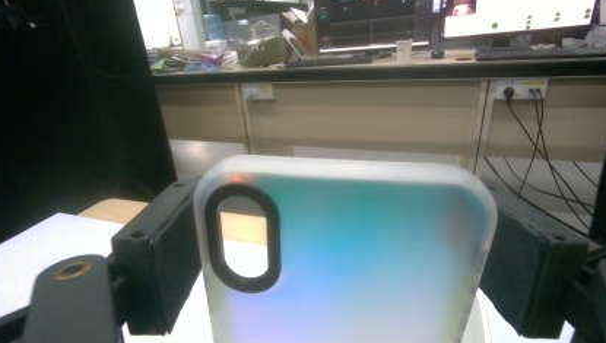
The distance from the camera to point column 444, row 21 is 165.6 centimetres.
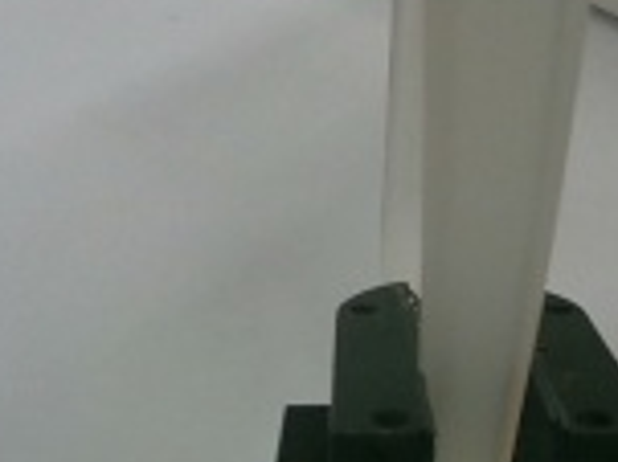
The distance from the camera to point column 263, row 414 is 20.5 centimetres.
